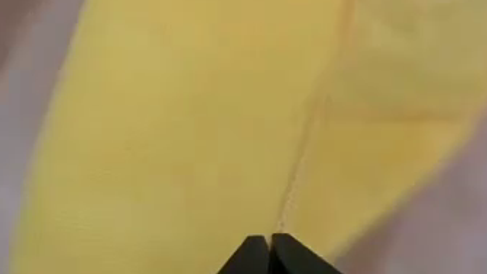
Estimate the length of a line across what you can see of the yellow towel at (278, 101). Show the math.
True size ≈ 17.9 cm
Opposite edges: (69, 53), (460, 144)
Apparent size = sqrt((460 - 69)^2 + (144 - 53)^2) = 401 px
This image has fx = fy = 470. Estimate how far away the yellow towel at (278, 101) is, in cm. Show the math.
Distance from the camera = focal length * true size / apparent size = 470 * 17.9 / 401 = 21.0 cm
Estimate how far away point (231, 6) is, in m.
0.204
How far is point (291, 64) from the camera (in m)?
0.205
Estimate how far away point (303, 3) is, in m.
0.212
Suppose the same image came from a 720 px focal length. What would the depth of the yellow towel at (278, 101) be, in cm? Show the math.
Distance from the camera = focal length * true size / apparent size = 720 * 17.9 / 401 = 32.1 cm
